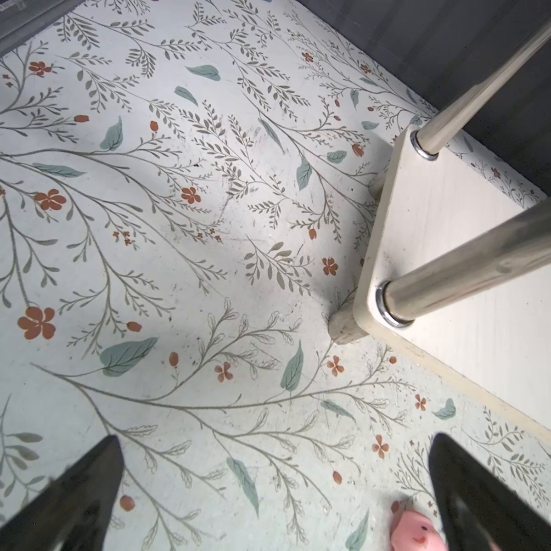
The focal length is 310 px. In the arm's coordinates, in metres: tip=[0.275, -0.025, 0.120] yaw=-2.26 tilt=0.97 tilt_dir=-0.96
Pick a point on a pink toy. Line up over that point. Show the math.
Pink toy: at (414, 531)
Where the gripper would land: (204, 447)
Offset right in the picture ≈ 0.134 m
Offset up in the picture ≈ -0.046 m
Picture right, in the arm's axes = (cos(yaw), sin(yaw)) = (cos(-2.26), sin(-2.26)) = (-0.636, -0.772)
Picture up, in the arm's axes = (-sin(yaw), cos(yaw)) = (0.772, -0.636)
Move = offset right × picture right + offset up × picture up = 0.134 × (-0.636, -0.772) + (-0.046) × (0.772, -0.636) = (-0.121, -0.074) m
Target = tip + move = (0.275, -0.025) + (-0.121, -0.074) = (0.154, -0.099) m
Distance to move = √((-0.121)² + (-0.074)²) = 0.142 m
Lined up before the move (within 0.02 m)? 0.142 ≥ 0.02, so no
